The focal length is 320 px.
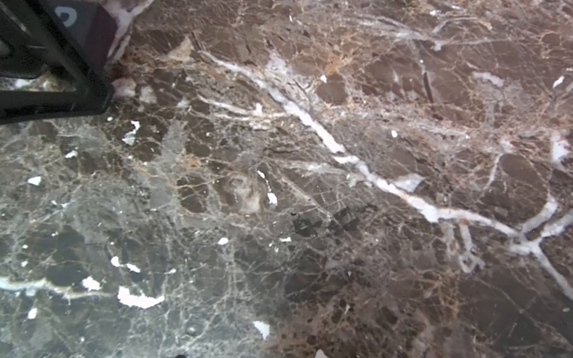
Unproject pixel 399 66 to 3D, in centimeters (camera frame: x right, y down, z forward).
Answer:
(6.1, -5.5, 16.4)

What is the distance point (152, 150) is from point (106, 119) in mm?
32

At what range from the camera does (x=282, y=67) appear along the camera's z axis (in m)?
0.176

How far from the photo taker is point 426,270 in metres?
0.134

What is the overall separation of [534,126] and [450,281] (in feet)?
0.277

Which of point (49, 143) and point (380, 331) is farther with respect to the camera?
point (49, 143)

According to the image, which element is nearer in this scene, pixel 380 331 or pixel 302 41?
pixel 380 331

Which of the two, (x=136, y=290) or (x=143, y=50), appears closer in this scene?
(x=136, y=290)

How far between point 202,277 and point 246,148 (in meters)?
0.061

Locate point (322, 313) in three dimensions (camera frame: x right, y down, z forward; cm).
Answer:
(1.6, 5.5, 13.8)

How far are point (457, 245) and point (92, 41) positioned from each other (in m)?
0.206

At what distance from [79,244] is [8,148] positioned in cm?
6.6

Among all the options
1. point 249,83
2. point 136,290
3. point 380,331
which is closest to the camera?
point 380,331

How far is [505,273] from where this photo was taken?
12.7cm

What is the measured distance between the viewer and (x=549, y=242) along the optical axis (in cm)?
12.6

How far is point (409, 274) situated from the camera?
13.5 centimetres

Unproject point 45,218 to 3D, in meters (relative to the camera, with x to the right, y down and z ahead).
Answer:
(-0.114, 0.018, 0.175)

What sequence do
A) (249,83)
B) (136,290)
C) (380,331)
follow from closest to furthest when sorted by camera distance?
1. (380,331)
2. (136,290)
3. (249,83)

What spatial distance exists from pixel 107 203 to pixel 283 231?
0.088 metres

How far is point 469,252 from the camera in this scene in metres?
0.132

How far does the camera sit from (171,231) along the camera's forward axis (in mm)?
162

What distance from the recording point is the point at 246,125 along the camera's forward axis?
17.0cm

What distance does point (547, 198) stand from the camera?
5.18 inches
